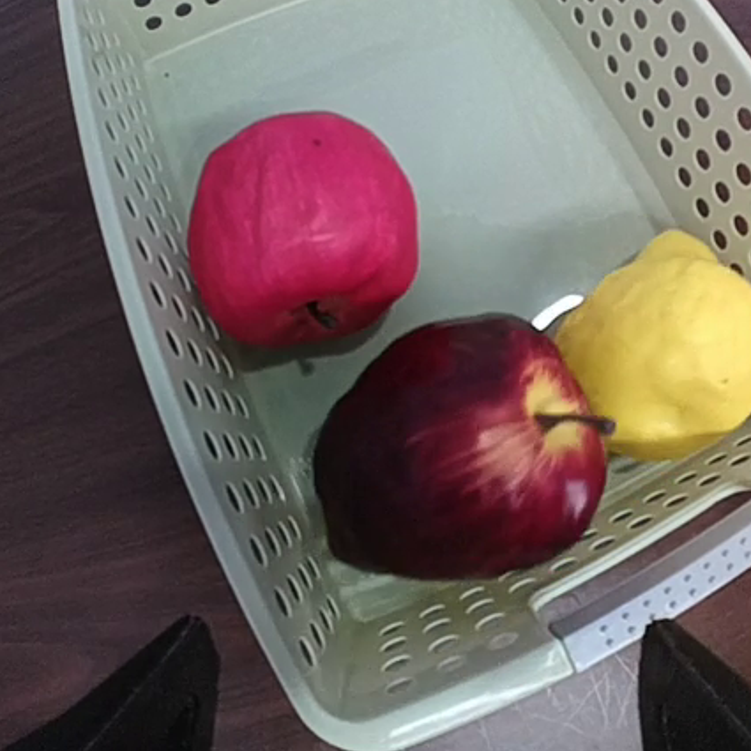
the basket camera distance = 24.7 centimetres
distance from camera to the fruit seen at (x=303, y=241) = 15.6 centimetres
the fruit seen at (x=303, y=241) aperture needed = 6.9 centimetres
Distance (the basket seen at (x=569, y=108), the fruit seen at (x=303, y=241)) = 15.5 centimetres
